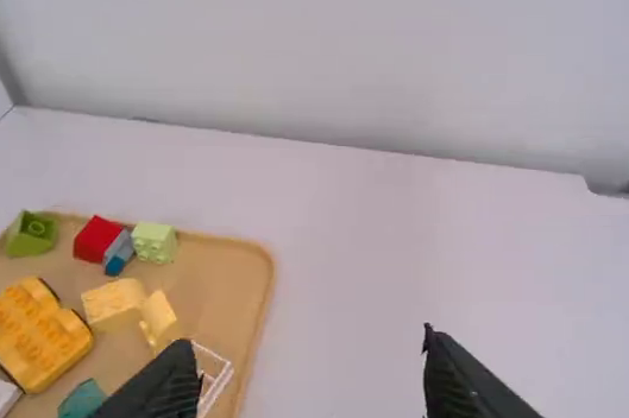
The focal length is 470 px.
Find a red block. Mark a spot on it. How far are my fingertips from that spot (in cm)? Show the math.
Where the fingertips would meet: pixel (311, 360), depth ≈ 9.5 cm
Red block: pixel (99, 234), depth ≈ 42.0 cm
Forward = object depth - fingertip depth = 42.0 - 9.5 = 32.5 cm
Right of the fingertips ≈ -19.1 cm
Down from the fingertips ≈ 0.4 cm
Distance = sqrt(forward^2 + right^2 + down^2) = sqrt(32.5^2 + (-19.1)^2 + 0.4^2) = 37.7 cm
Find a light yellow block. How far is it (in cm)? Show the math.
Pixel: (112, 305)
Edge pixels: (108, 284), (122, 325)
Span in the image = sqrt((122 - 108)^2 + (325 - 284)^2) = 43 px
Real span ≈ 3.5 cm
Distance = focal length * real span / span in the image = 470 * 3.5 / 43 = 38.3 cm
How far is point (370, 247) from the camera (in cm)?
44.8
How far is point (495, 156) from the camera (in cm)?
56.5
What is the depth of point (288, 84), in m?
0.548
